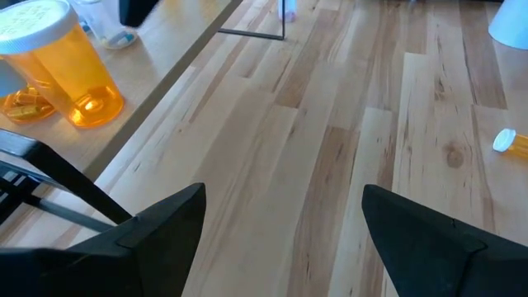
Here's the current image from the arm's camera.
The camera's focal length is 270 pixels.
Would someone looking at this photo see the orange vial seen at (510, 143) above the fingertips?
yes
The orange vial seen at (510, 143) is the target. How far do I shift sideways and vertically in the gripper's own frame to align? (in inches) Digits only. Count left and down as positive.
-10.6, 1.6
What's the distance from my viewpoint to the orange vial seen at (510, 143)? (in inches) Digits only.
11.9
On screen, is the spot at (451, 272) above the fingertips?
no
